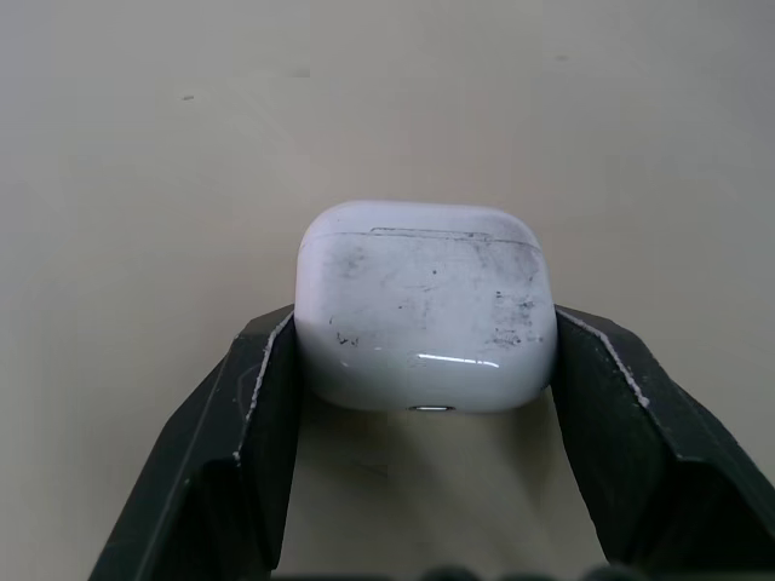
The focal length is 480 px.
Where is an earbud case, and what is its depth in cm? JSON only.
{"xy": [425, 309], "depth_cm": 8.3}
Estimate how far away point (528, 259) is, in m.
0.090
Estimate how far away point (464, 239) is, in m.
0.092
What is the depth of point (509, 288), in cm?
8.7
